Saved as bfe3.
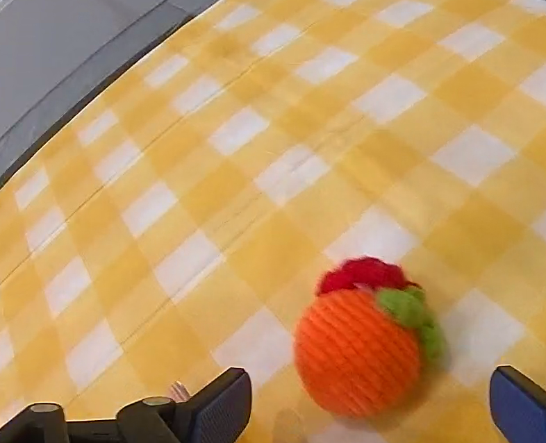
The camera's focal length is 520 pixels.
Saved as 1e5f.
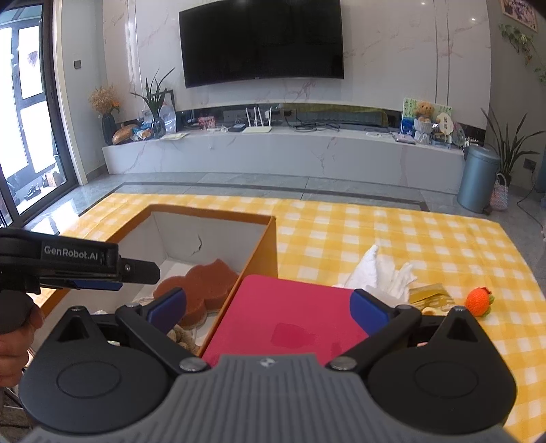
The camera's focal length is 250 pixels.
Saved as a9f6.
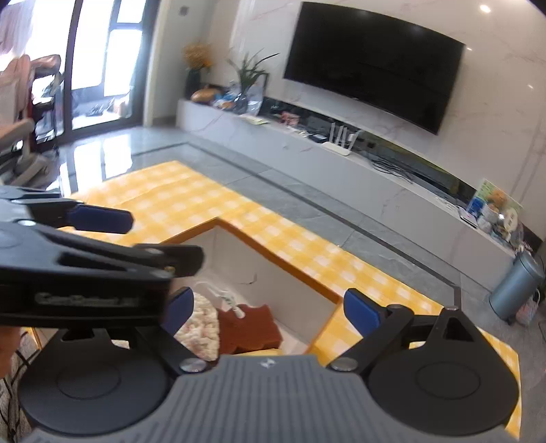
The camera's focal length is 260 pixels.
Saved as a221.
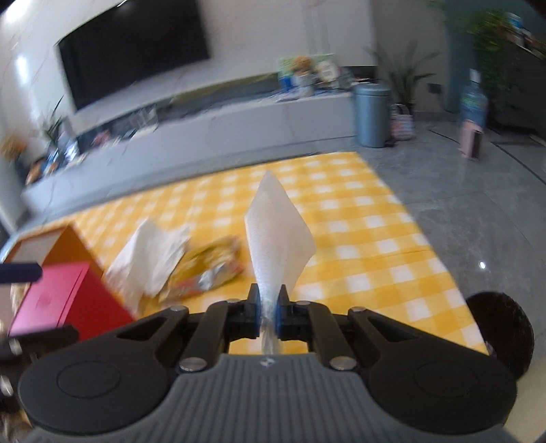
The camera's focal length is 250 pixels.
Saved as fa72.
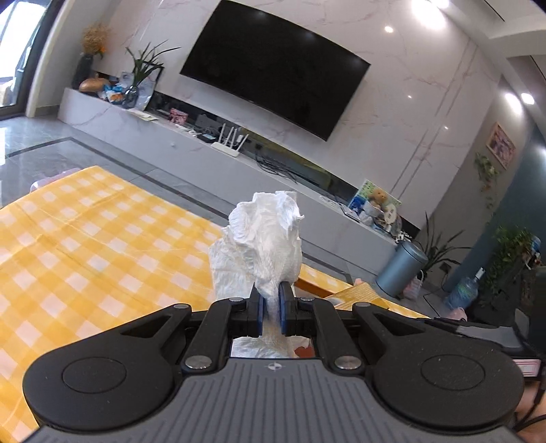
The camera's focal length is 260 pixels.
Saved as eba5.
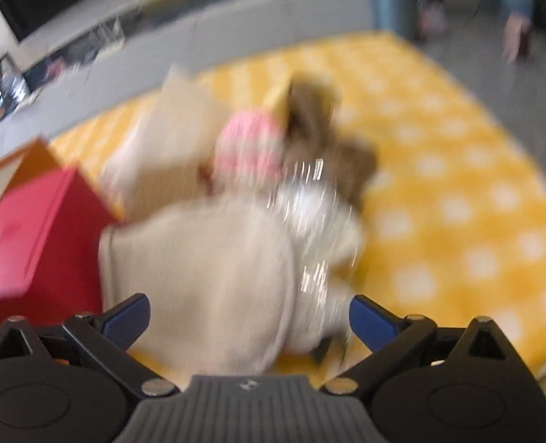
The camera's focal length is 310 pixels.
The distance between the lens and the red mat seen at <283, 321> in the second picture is 19 centimetres.
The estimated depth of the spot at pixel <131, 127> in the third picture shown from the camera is 227 centimetres.
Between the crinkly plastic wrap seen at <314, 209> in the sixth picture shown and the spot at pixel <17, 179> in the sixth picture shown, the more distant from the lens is the spot at pixel <17, 179> in the sixth picture shown.
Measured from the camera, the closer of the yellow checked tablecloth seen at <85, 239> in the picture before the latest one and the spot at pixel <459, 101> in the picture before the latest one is the yellow checked tablecloth seen at <85, 239> in the picture before the latest one.
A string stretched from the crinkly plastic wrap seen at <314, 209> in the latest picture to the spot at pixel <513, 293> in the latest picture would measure 18 centimetres.
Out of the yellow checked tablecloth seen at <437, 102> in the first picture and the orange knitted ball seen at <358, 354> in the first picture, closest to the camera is the orange knitted ball.
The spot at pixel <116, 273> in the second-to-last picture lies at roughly 33 centimetres from the camera.
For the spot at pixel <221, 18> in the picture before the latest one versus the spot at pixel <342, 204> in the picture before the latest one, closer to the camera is the spot at pixel <221, 18> in the picture before the latest one.
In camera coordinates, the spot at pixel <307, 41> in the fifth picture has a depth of 142 centimetres.
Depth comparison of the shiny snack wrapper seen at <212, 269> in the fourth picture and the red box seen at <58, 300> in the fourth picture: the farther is the shiny snack wrapper.
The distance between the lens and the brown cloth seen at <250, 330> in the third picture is 31 centimetres.
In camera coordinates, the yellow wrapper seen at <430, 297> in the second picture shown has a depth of 28 centimetres.
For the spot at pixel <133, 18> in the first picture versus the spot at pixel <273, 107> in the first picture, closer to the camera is the spot at pixel <273, 107> in the first picture.
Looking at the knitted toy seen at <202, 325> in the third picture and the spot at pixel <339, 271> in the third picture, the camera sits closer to the knitted toy seen at <202, 325> in the third picture.
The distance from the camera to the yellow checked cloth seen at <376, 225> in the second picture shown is 49 centimetres.
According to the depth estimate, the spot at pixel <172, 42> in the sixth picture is 141 centimetres from the camera.
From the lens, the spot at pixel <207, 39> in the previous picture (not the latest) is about 143 centimetres away.
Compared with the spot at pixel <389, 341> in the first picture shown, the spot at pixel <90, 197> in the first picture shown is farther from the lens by 15 centimetres.
